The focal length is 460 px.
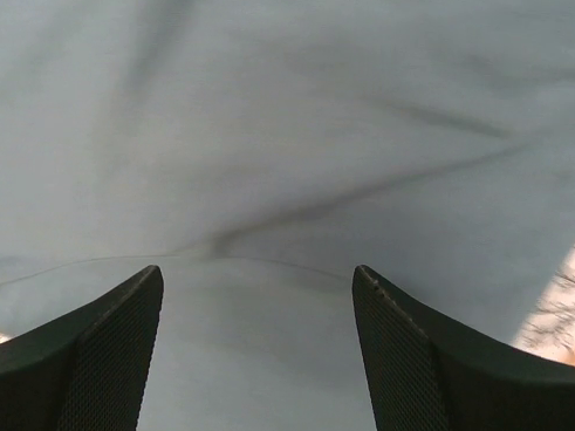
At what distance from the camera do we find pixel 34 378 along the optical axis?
6.5cm

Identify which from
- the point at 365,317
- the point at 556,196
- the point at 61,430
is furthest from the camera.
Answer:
the point at 556,196

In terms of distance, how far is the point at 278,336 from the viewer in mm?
204

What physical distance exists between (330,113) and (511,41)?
0.195 ft

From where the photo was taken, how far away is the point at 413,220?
6.76 inches

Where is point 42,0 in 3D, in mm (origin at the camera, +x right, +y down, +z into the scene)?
(-94, -83, 171)

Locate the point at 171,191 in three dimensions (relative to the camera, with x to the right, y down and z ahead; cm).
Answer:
(-4.8, -1.0, 18.9)

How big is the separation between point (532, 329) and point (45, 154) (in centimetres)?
21.1

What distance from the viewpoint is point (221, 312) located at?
20.5 cm

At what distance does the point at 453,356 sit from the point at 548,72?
10.9 cm

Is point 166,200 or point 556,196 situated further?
point 166,200

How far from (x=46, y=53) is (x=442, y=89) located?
0.496 feet

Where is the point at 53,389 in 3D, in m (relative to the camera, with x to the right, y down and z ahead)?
(-0.037, 0.028, 0.071)

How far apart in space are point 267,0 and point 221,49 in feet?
0.08

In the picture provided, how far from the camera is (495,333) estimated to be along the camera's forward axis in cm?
18.1

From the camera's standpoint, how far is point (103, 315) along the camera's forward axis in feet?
0.32

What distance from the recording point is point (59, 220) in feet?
0.68

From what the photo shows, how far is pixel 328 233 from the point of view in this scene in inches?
7.11

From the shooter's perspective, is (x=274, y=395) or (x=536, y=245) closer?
(x=536, y=245)

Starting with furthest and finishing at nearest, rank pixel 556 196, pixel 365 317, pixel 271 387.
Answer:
pixel 271 387, pixel 556 196, pixel 365 317

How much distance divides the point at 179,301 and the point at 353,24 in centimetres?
13.7

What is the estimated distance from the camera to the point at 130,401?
11.1 cm
